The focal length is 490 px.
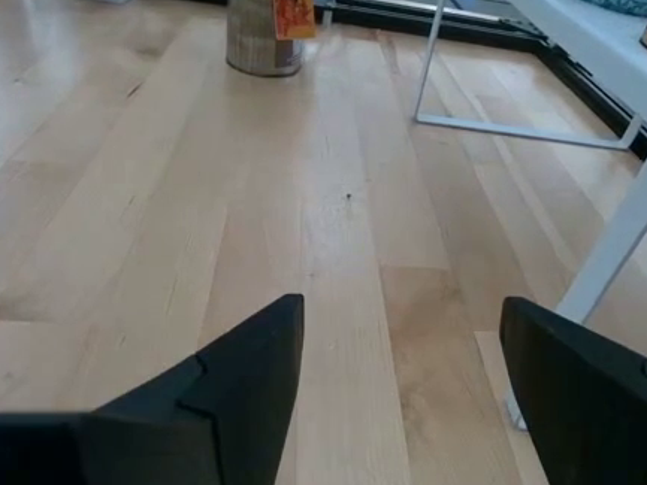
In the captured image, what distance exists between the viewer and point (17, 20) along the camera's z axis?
0.506m

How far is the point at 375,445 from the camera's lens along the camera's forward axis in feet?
0.660

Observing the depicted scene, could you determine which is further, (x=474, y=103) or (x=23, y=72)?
(x=474, y=103)

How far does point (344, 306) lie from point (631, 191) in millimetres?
151

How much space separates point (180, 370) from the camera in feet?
0.234

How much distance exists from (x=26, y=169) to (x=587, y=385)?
0.341 meters

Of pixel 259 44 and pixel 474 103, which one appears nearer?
pixel 259 44

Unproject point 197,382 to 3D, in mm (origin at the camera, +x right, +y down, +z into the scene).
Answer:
(-17, 19, 67)

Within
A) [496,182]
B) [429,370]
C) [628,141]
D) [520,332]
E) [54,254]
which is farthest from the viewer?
[628,141]

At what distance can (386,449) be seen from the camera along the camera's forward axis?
0.200 meters

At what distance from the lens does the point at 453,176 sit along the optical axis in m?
0.378

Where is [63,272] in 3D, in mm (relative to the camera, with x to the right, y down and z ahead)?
(-130, 15, 255)

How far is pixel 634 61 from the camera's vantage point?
0.482ft

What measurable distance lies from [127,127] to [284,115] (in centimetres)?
12.4

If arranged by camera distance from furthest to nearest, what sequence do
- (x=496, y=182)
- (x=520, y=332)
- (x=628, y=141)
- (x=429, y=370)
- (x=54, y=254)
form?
(x=628, y=141) → (x=496, y=182) → (x=54, y=254) → (x=429, y=370) → (x=520, y=332)

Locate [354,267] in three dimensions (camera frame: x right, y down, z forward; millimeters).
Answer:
(19, 15, 283)

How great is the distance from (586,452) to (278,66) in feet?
1.506

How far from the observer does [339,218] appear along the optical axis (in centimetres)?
31.9

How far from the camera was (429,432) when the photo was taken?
0.208 meters

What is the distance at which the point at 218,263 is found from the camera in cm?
27.4

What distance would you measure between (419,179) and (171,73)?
0.833ft

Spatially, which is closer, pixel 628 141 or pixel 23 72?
pixel 23 72
